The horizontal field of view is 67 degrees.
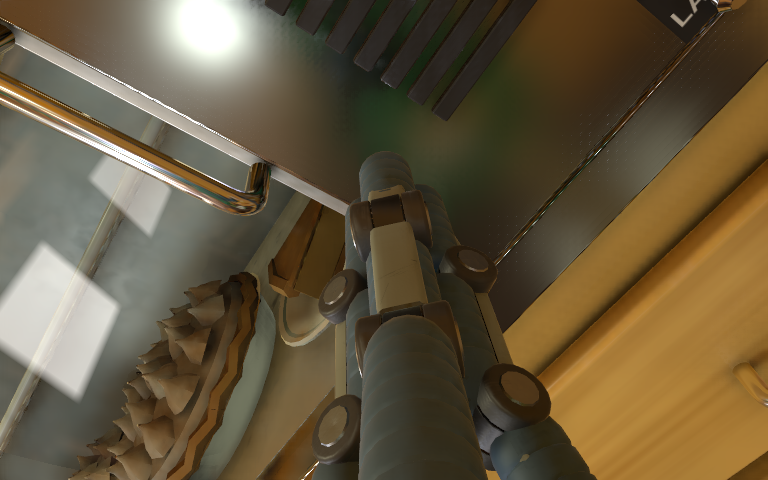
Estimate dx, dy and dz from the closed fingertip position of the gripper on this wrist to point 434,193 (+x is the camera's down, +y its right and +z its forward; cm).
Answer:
(-0.7, 1.3, 0.3)

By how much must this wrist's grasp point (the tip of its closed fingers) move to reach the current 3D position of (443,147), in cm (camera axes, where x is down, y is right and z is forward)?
(-3.1, 2.2, 7.0)

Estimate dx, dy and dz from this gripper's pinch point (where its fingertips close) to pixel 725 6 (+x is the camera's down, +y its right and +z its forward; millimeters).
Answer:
(-72, 114, 23)

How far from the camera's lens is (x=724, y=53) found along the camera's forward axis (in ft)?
0.77

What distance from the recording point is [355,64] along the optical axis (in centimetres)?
22.3

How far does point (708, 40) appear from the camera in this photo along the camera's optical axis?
0.761 feet

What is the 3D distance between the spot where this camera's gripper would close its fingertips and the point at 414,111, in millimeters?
75

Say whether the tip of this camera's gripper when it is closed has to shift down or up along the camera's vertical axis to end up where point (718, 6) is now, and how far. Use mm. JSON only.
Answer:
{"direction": "up", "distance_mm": 72}

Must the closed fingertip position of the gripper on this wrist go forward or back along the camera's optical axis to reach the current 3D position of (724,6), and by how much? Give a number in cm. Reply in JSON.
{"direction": "forward", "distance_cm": 2.3}

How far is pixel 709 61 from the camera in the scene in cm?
23.7

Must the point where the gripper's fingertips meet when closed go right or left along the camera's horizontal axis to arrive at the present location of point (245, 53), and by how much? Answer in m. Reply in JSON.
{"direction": "left", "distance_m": 0.055}

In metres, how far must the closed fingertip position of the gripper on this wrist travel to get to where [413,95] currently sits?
0.07

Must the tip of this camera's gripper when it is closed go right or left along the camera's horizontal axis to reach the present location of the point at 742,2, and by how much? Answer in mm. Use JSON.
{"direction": "right", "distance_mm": 120}

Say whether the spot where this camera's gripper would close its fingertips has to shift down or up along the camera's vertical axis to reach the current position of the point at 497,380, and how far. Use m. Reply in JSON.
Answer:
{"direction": "down", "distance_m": 0.036}

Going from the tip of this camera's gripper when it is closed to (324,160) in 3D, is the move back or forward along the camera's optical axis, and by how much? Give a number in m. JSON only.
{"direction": "forward", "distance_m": 0.068}

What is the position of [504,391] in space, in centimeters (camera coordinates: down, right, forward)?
(3.0, 2.4, 11.5)

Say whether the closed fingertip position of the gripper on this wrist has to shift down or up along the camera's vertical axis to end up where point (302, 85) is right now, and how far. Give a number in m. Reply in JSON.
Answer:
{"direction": "up", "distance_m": 0.052}
